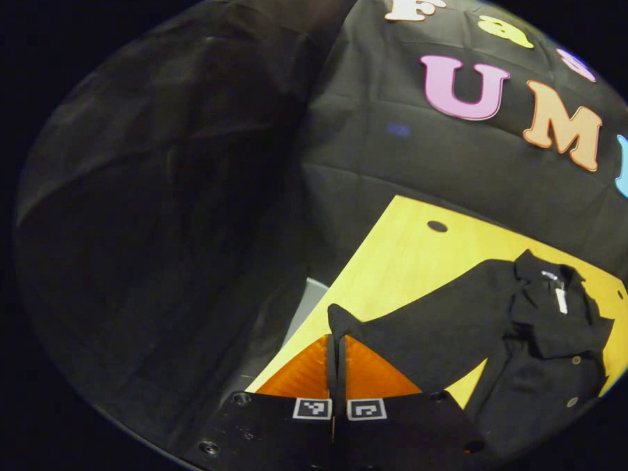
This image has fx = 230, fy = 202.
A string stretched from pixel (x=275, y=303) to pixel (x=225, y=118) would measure 779 millimetres.
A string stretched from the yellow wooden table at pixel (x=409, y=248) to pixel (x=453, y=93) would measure 634 millimetres.
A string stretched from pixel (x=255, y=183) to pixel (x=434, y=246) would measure 481 millimetres.
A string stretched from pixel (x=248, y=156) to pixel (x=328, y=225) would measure 541 millimetres.
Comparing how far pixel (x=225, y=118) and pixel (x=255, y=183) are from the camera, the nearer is pixel (x=225, y=118).
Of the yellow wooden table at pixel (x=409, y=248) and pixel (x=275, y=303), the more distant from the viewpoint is pixel (x=275, y=303).
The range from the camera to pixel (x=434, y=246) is 394 millimetres.
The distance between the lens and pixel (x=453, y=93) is 468 millimetres.
